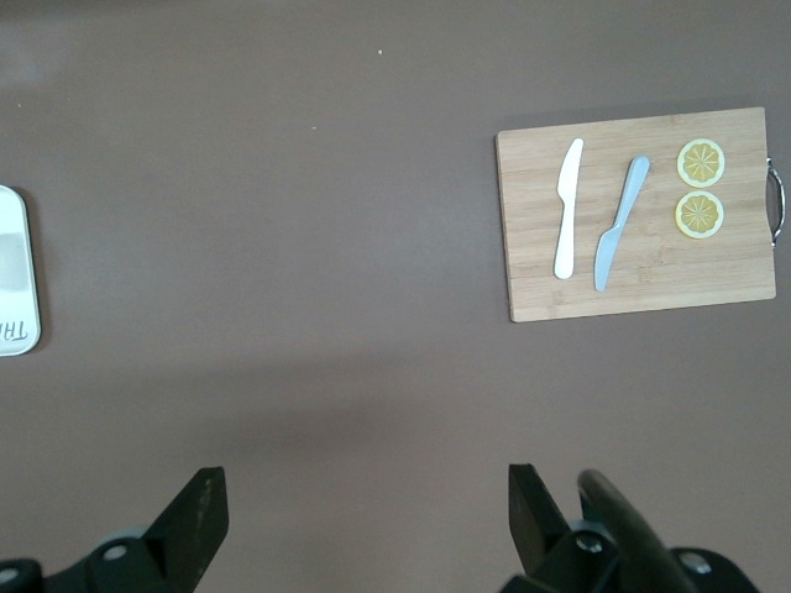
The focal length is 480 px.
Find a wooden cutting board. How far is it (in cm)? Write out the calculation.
Pixel: (663, 268)
Edges: (503, 226), (764, 203)
Size in pixels = sqrt((764 - 503)**2 + (226 - 203)**2) = 262 px
Actual size ~ 32.4 cm
Depth = focal length * actual size / size in pixels = 480 * 32.4 / 262 = 59.4 cm
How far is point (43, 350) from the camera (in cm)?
61.9
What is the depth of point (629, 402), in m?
0.606
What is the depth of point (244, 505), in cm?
62.0
